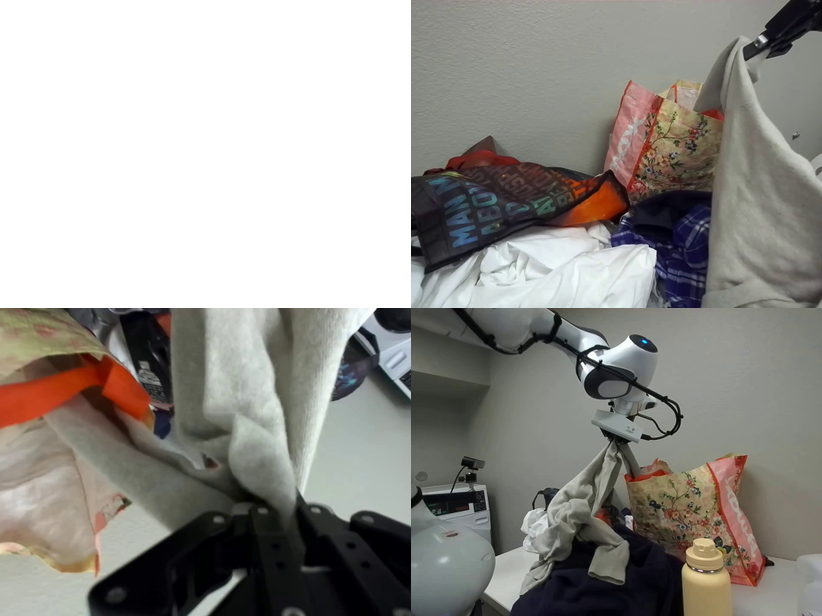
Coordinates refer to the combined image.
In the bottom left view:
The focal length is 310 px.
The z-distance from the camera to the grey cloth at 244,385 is 6.2 inches.
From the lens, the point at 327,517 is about 4.8 inches away.
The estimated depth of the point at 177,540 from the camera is 4.2 inches.
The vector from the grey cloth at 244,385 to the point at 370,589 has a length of 4.3 inches.
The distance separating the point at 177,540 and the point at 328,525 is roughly 2.2 inches.
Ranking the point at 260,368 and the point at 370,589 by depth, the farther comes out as the point at 260,368.
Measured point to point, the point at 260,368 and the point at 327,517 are 3.2 inches apart.
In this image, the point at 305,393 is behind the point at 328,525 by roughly 1.9 inches.
